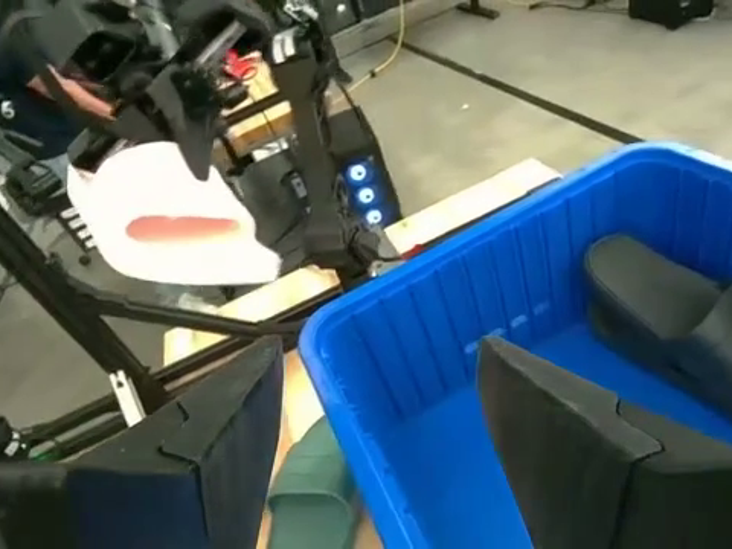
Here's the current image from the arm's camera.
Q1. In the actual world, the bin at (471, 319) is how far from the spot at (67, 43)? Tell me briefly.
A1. roughly 449 millimeters

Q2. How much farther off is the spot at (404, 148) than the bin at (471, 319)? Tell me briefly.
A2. Estimated 2458 millimeters.

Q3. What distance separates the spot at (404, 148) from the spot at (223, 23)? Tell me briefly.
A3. About 2757 millimeters apart.

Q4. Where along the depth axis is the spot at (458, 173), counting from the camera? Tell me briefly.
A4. Close to 2621 millimeters.

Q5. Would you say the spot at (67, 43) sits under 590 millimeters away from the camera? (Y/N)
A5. Y

